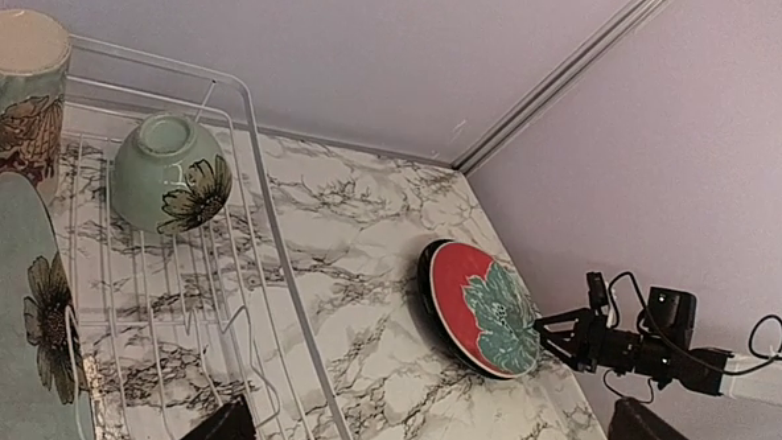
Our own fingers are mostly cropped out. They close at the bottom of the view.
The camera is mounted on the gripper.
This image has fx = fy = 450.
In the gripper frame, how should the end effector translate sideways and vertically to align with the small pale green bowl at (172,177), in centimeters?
left by 20.6 cm, down by 3.1 cm
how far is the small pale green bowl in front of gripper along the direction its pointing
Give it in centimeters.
23.6 cm
